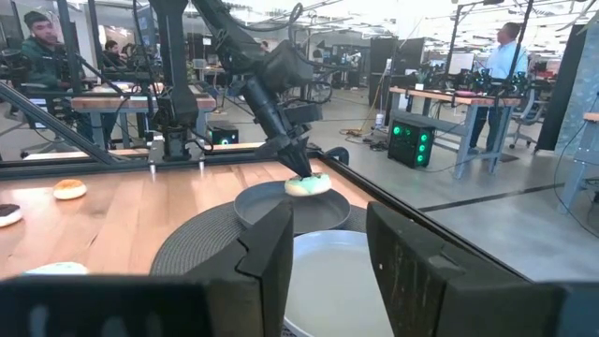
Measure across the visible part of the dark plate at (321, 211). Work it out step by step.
Actual size: about 18.9 cm
Edge pixels: (235, 199), (347, 217)
Size in pixels = sqrt((347 - 235)^2 + (217 - 199)^2) = 113 px
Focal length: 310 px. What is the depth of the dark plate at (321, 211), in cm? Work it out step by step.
Depth = focal length * actual size / size in pixels = 310 * 18.9 / 113 = 51.8 cm
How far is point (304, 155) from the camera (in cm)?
55.4
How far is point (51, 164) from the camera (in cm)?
66.7
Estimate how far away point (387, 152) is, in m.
3.752
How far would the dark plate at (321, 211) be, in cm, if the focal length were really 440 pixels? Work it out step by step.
Depth = focal length * actual size / size in pixels = 440 * 18.9 / 113 = 73.6 cm
